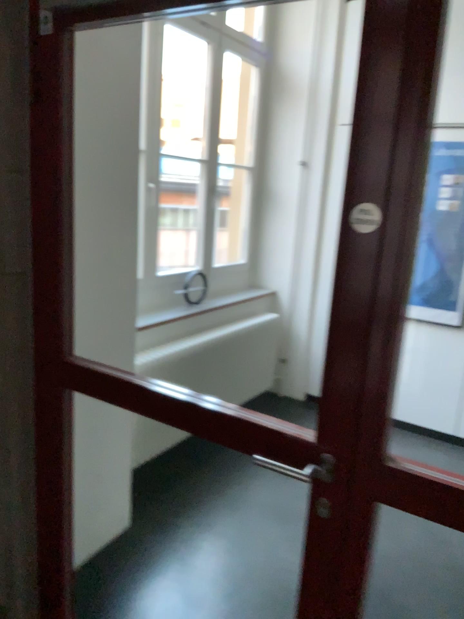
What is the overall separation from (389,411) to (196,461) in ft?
7.31

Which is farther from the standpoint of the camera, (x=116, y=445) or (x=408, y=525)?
(x=408, y=525)

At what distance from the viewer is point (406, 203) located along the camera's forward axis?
100cm

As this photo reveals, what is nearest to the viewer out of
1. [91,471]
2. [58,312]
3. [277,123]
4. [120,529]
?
[58,312]

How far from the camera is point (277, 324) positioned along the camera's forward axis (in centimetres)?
420

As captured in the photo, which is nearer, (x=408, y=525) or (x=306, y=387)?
(x=408, y=525)

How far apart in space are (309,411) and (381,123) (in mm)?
3089

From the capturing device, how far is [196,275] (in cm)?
363

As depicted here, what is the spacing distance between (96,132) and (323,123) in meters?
2.23

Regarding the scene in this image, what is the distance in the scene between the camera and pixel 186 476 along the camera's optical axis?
2984 millimetres

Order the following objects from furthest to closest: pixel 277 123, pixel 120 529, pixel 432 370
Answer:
pixel 277 123
pixel 432 370
pixel 120 529

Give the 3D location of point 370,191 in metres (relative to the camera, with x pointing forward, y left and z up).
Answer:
(1.04, -0.28, 0.22)

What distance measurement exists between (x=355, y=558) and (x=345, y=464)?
221 millimetres

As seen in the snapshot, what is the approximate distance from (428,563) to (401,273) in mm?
1968

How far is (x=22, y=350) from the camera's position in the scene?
167cm

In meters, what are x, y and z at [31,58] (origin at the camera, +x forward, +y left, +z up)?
(1.48, 0.57, 0.69)

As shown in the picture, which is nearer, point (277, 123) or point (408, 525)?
point (408, 525)

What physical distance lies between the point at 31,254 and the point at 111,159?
618 millimetres

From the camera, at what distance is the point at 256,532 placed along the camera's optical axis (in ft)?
8.42

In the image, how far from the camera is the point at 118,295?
7.21 ft

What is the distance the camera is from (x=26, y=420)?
5.66 ft

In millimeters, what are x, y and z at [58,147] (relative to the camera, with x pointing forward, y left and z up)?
(1498, 498, 447)

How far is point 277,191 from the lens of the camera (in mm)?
4070
